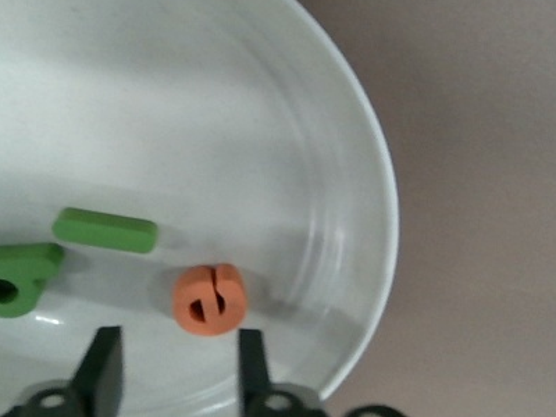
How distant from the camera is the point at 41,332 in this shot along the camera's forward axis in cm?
19.1

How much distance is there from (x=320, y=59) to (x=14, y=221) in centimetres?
11.1

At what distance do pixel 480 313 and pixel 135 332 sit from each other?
0.12 meters

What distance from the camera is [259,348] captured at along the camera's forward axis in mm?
149

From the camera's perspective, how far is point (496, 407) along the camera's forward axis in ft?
0.75

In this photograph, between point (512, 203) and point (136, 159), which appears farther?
point (512, 203)

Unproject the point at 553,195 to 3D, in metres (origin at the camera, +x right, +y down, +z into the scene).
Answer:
(0.088, -0.005, 0.184)

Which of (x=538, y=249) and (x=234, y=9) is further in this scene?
(x=538, y=249)

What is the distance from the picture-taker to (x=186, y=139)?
0.16m

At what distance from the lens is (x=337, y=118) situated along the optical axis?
0.15 m

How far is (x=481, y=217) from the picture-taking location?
0.19 metres

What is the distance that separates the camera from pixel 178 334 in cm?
19.5

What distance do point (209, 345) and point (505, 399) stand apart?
0.394 ft

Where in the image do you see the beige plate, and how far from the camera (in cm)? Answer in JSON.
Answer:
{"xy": [47, 38], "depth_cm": 14.2}

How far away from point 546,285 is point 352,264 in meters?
0.08

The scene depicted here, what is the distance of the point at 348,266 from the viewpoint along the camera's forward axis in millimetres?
172

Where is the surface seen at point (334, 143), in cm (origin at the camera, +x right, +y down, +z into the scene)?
(1.6, -1.9, 15.4)

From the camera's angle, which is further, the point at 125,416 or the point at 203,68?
the point at 125,416
